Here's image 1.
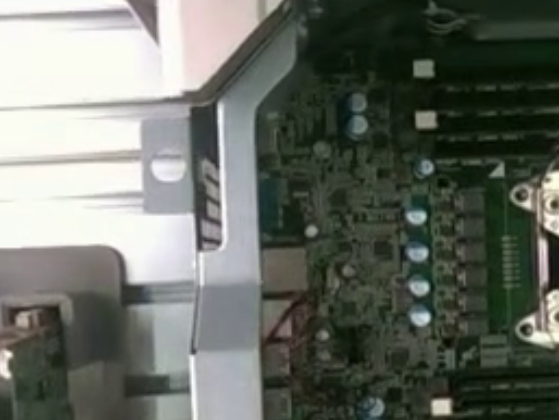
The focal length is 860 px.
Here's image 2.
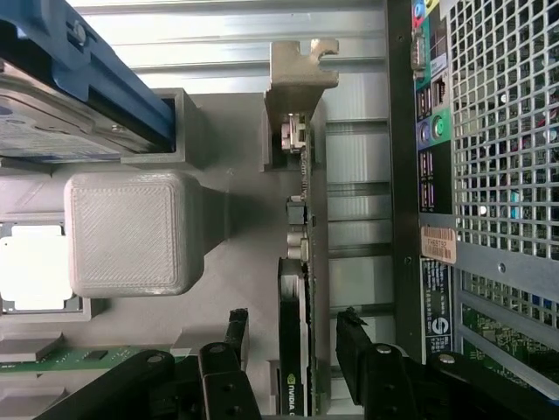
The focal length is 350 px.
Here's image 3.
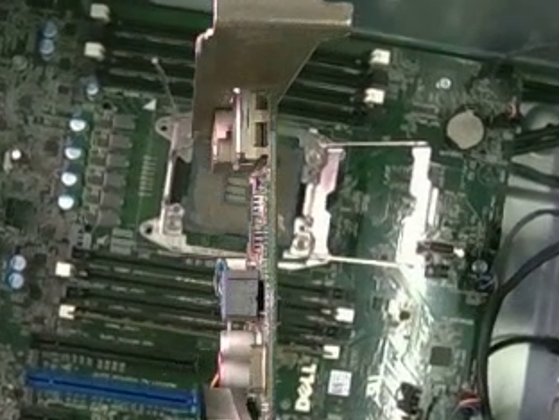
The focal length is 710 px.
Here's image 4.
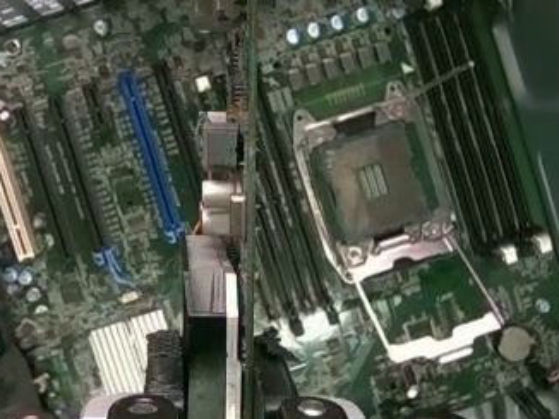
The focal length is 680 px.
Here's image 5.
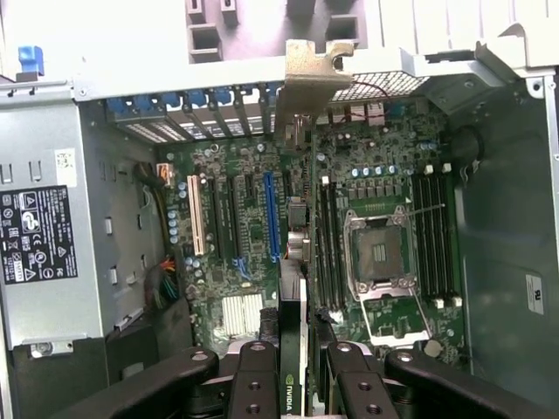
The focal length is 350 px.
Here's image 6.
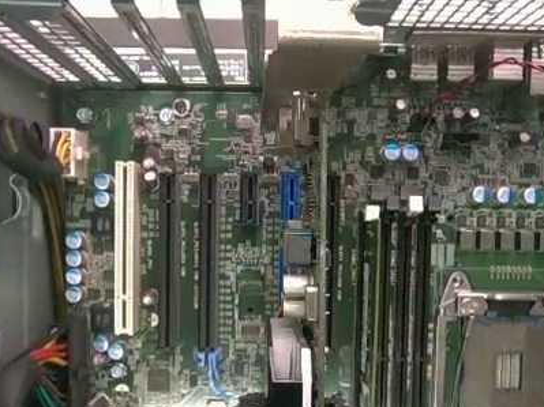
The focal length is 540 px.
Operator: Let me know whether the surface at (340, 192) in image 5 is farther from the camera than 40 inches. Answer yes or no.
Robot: No
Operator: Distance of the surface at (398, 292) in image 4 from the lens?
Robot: The camera is 16 inches from the surface at (398, 292) in image 4.
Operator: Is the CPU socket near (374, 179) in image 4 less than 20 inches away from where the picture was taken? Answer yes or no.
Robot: Yes
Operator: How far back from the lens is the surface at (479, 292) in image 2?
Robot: Estimated at 7 inches.
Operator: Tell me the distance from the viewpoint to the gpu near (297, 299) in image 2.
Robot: The gpu near (297, 299) in image 2 sits about 6 inches away.
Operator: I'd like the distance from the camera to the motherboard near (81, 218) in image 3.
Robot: About 15 inches from the camera.
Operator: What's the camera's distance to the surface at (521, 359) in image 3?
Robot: The depth is 16 inches.
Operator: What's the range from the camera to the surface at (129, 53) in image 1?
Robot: About 15 inches from the camera.
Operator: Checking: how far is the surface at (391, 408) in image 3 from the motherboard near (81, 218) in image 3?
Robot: Best guess: 8 inches.
